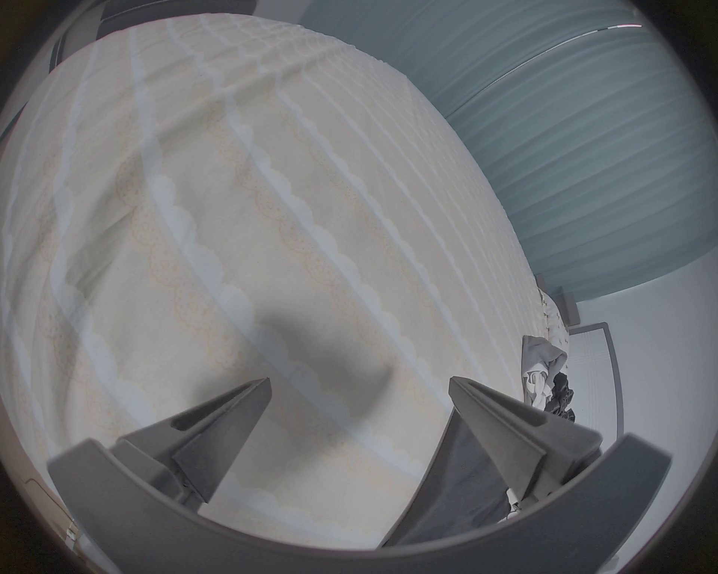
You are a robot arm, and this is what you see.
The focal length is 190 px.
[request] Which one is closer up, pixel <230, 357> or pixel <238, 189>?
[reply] Pixel <230, 357> is closer to the camera.
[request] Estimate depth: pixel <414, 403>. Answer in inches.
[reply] It's about 5.9 in away.
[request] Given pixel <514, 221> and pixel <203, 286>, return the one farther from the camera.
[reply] Pixel <514, 221> is more distant.
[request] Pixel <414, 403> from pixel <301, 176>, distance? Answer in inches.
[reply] About 8.5 in apart.
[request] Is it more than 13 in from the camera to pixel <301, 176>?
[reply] no
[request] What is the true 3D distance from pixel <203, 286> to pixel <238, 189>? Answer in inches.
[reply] Best guess: 2.8 in.
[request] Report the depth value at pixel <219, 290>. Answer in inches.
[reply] Somewhere near 3.7 in.
